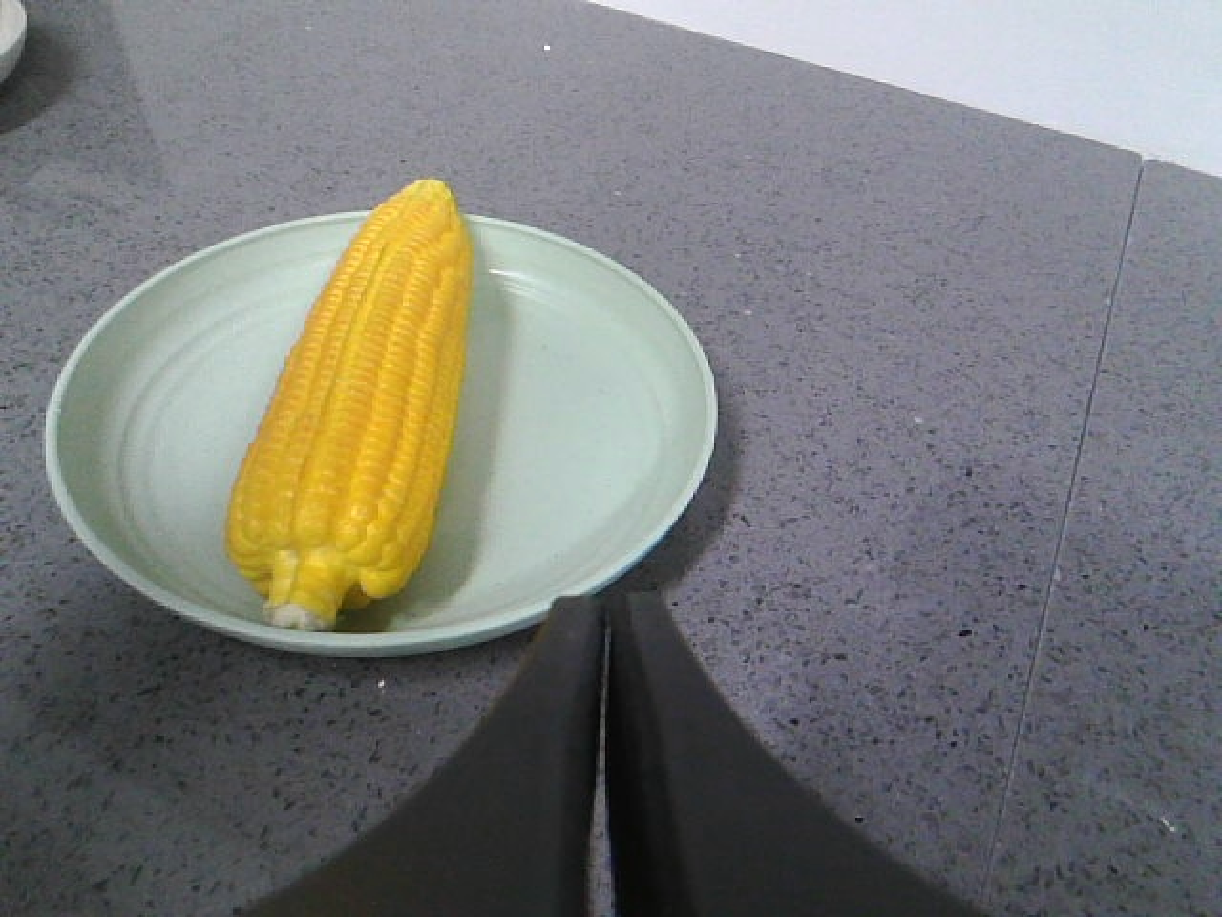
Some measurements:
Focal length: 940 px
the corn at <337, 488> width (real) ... 48 mm
